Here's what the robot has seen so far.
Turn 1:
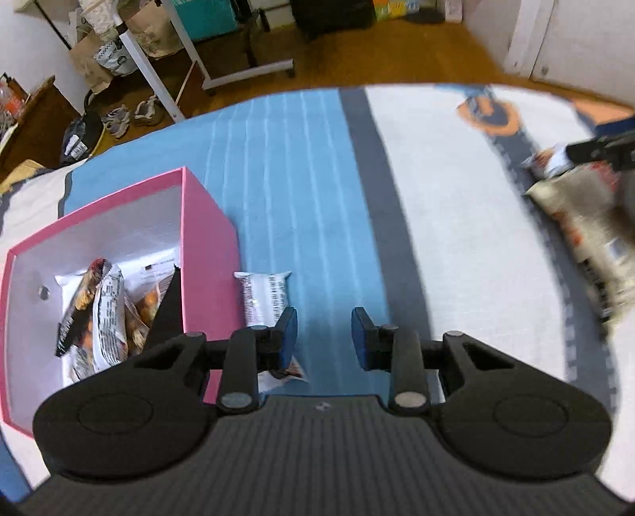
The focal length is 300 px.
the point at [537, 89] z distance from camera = 841 millimeters.
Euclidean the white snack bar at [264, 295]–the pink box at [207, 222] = 72 millimeters.
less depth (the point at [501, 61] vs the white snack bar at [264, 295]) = The white snack bar at [264, 295].
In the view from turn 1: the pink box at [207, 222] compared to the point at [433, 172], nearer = The pink box at [207, 222].
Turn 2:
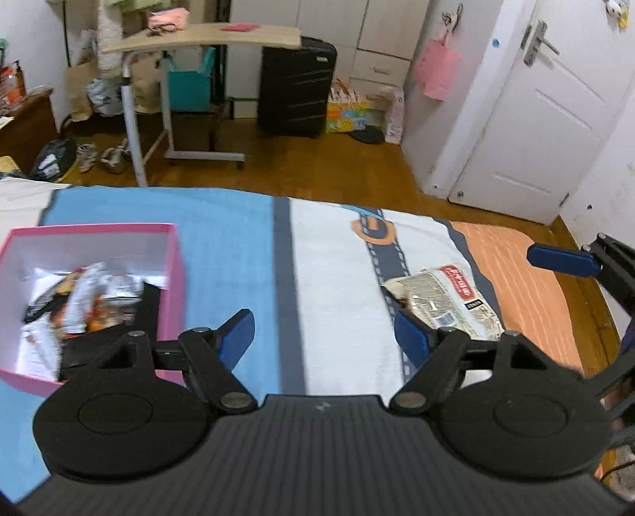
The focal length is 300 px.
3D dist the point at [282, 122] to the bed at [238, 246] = 1162 millimeters.
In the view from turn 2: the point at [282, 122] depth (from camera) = 1415 millimeters.
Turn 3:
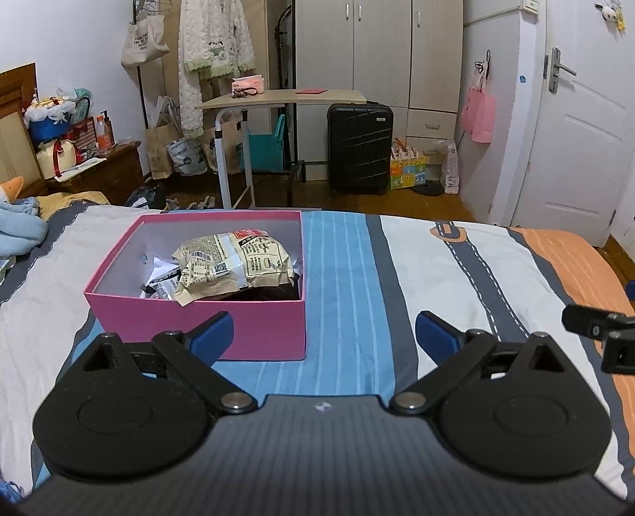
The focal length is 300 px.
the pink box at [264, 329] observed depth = 305 millimeters.
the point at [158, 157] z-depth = 1517 millimeters.
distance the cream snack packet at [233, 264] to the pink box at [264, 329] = 77 millimeters.
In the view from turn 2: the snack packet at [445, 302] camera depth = 376 millimeters.
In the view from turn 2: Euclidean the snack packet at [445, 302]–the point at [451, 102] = 1083 millimeters.
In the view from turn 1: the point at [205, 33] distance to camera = 907 millimeters.
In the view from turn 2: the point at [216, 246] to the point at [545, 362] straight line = 430 millimeters.
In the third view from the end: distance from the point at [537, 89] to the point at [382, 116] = 1100 millimeters.
